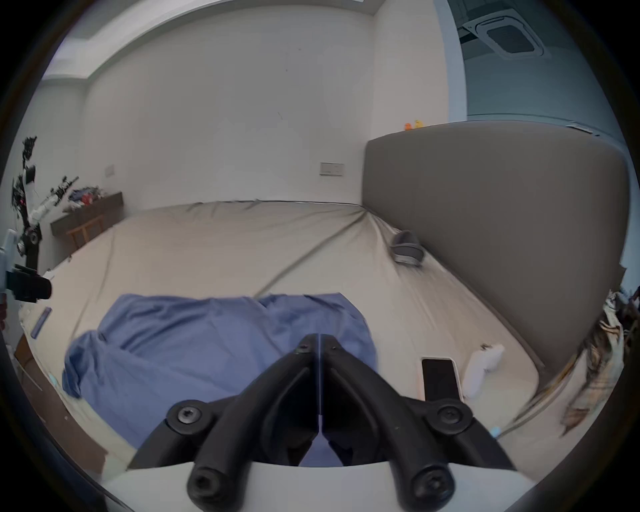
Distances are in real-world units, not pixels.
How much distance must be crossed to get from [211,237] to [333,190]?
989 mm

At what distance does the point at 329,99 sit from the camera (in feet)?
3.573

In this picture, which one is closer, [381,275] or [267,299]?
[267,299]

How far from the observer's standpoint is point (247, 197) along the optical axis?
1349mm

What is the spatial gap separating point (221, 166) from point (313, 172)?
71.0cm

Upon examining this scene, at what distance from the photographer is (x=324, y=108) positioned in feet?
3.685

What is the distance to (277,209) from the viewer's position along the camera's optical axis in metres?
1.178

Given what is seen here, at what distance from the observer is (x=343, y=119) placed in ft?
3.836

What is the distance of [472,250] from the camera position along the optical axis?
0.440m

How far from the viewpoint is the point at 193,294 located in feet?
1.326

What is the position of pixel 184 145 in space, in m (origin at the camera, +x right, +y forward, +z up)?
(-1.064, 1.070, 0.873)

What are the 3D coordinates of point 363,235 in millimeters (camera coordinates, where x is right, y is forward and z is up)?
(197, 836, 96)

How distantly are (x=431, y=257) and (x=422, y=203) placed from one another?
0.716ft

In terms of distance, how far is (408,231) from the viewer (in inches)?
26.78

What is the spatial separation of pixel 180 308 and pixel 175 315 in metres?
0.022

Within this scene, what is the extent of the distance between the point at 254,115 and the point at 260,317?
4.615ft

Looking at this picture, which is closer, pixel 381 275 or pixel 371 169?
pixel 381 275

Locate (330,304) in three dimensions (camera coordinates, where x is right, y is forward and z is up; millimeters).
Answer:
(22, 384, -100)

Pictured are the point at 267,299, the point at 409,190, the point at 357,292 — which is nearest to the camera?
the point at 267,299

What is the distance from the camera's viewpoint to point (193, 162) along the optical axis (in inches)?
45.20

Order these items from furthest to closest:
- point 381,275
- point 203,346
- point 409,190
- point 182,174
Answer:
point 182,174 → point 409,190 → point 381,275 → point 203,346

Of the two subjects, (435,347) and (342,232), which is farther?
(342,232)

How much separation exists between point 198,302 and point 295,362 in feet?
1.309
